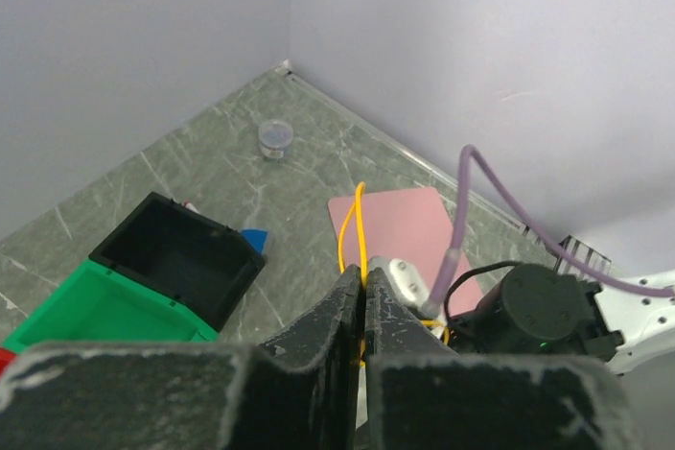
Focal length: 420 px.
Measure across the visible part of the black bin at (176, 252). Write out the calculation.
True size: about 18.5 cm
Edge pixels: (122, 221), (245, 291)
Size in the image = sqrt((245 - 122)^2 + (291 - 221)^2) = 142 px
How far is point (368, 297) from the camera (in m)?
0.109
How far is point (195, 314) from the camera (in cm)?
51.8
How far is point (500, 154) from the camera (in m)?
0.785
